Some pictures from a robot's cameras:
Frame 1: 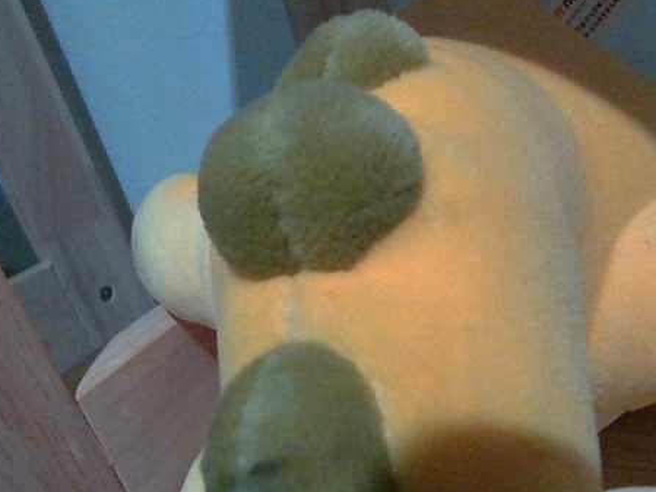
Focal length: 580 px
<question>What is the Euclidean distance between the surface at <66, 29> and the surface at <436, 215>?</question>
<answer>459 mm</answer>
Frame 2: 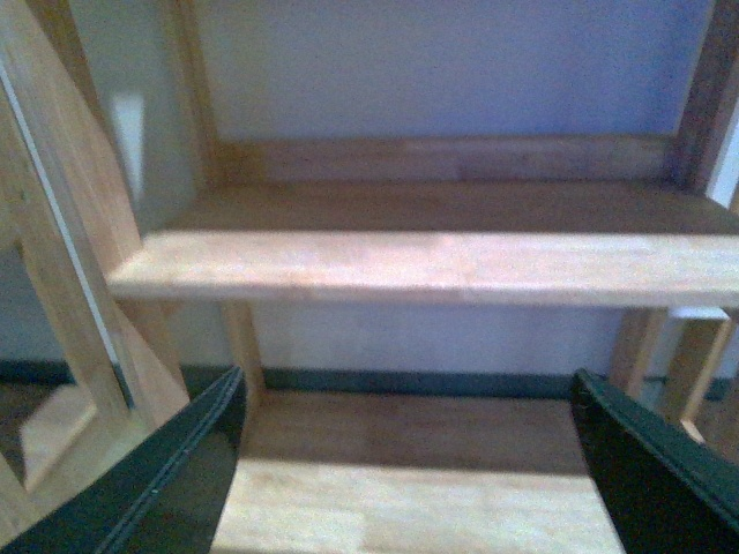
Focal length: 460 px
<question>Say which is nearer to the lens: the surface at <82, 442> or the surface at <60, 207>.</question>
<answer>The surface at <60, 207></answer>
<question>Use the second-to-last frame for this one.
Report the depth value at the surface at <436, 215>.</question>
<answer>68 mm</answer>
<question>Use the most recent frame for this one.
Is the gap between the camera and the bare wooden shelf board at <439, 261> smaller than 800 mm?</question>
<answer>Yes</answer>
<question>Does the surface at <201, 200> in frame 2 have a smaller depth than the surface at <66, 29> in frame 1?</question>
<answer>No</answer>
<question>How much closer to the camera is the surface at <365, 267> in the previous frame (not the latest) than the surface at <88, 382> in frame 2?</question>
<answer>737 mm</answer>
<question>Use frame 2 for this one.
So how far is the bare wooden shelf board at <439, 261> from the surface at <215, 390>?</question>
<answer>336 mm</answer>
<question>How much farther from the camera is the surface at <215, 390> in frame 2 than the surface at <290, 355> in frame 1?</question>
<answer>31 mm</answer>
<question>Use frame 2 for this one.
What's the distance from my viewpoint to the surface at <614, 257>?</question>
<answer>406 mm</answer>
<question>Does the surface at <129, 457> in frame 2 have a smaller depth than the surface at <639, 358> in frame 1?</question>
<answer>Yes</answer>
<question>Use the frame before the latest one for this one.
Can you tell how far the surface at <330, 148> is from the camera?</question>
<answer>62 mm</answer>
